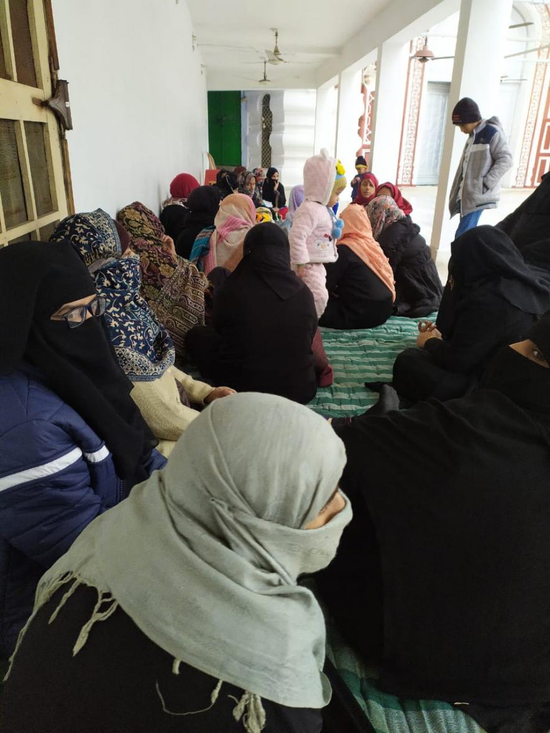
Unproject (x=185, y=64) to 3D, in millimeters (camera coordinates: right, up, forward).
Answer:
(-1097, 3708, 6289)

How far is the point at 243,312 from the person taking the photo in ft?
6.68

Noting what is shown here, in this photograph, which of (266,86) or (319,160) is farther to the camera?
(266,86)

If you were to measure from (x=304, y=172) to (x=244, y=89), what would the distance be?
9.68 meters

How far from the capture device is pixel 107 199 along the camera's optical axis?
262 cm

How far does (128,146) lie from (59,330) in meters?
2.39

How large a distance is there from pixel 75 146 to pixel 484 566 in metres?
2.04

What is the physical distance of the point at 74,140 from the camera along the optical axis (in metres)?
2.03

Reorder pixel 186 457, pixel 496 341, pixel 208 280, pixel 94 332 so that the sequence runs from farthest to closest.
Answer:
pixel 208 280 → pixel 496 341 → pixel 94 332 → pixel 186 457

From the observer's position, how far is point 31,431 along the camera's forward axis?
3.03ft

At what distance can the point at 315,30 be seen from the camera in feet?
26.5

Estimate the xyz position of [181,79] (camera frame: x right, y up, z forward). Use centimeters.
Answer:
(-107, 328, 586)

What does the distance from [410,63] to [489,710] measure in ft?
40.7

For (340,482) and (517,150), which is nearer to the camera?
(340,482)

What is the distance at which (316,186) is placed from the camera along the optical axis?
336 centimetres

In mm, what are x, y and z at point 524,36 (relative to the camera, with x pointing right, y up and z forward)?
(5000, 6614, 10289)

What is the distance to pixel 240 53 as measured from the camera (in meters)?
9.75

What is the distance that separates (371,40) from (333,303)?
238 inches

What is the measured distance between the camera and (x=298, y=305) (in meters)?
2.08

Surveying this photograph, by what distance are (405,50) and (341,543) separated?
7840mm

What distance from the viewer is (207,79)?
11.7 metres

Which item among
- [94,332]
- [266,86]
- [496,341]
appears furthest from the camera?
[266,86]

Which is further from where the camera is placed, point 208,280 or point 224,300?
point 208,280
